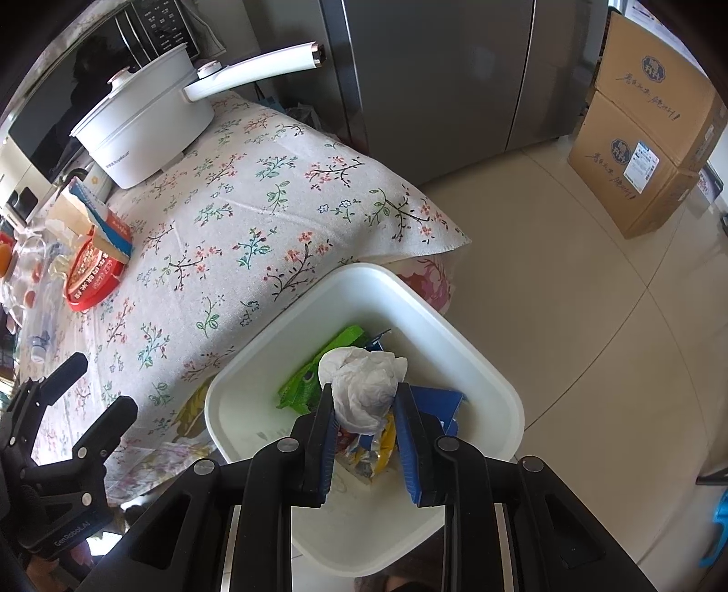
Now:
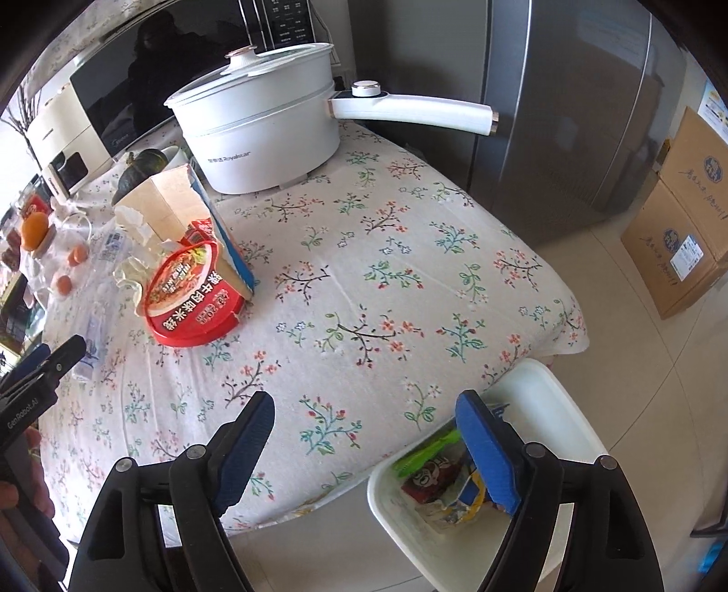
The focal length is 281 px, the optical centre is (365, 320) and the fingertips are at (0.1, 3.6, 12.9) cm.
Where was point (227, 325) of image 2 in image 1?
[111, 285]
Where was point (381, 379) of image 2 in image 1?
[186, 298]
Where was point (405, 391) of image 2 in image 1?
[199, 304]
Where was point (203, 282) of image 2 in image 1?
[100, 259]
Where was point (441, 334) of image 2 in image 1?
[236, 249]
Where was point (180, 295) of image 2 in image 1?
[87, 272]
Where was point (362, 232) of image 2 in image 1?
[204, 186]
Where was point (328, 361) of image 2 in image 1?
[159, 293]
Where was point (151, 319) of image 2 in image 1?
[69, 295]
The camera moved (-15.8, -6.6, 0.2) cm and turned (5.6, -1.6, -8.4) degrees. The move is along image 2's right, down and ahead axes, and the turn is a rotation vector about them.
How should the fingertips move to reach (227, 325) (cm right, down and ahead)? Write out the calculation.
Same point in image 1: (111, 285)
Lens distortion: too large to triangulate
Depth ≈ 23.4 cm
Right of the camera ≈ -12.6 cm
Down from the camera ≈ 0.5 cm
Offset = (right, down, depth) - fingertips = (-12.6, 0.5, 23.4) - (0.1, 3.6, 12.9) = (-12.7, -3.1, 10.5) cm
Between the fingers? no
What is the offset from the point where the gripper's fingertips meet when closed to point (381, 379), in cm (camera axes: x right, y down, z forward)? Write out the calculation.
Same point in image 1: (186, 298)
Lens distortion: too large to triangulate
Depth ≈ 21.0 cm
Right of the camera = (x - centre x) · depth / focal length = (381 - 365) · 21.0 / 281 = 1.2 cm
Down from the camera = (y - centre y) · depth / focal length = (379 - 320) · 21.0 / 281 = 4.4 cm
Offset = (right, down, depth) - fingertips = (1.2, 4.4, 21.0) - (0.1, 3.6, 12.9) = (1.1, 0.8, 8.1) cm
Between the fingers? no
